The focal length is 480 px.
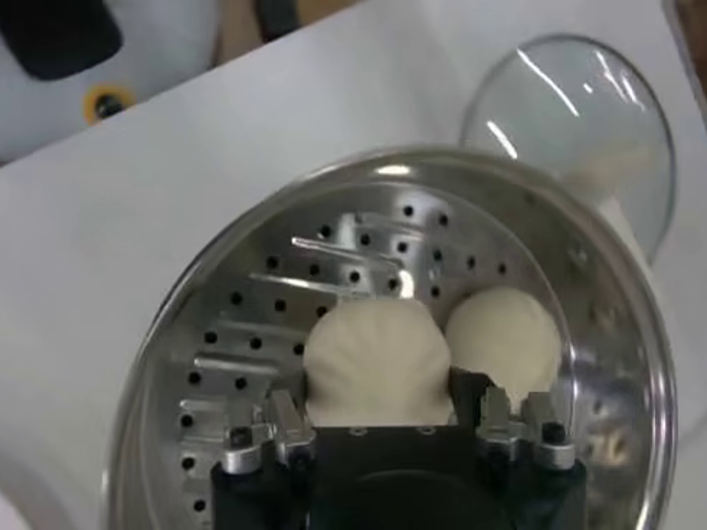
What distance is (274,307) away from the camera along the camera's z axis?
10.47 inches

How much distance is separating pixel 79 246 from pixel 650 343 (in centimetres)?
39.8

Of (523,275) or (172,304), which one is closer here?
(172,304)

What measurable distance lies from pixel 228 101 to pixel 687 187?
540 mm

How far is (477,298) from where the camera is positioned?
11.65 inches

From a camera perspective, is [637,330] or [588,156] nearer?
[637,330]

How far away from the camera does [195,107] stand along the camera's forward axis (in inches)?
15.46

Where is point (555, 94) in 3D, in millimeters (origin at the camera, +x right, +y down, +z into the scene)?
(216, -183, 507)

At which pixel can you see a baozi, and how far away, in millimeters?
[375, 360], 224 millimeters

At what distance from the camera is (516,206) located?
278 millimetres

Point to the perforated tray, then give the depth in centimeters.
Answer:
(241,346), 26.0 centimeters

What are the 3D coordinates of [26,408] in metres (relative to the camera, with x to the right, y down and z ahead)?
(-0.248, 0.109, 0.357)

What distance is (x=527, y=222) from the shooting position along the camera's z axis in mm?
286

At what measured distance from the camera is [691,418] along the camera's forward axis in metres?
0.572

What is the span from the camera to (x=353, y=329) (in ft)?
0.749

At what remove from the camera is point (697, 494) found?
50.5 cm

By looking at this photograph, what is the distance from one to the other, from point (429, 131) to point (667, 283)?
35.0 centimetres

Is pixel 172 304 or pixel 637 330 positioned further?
pixel 637 330
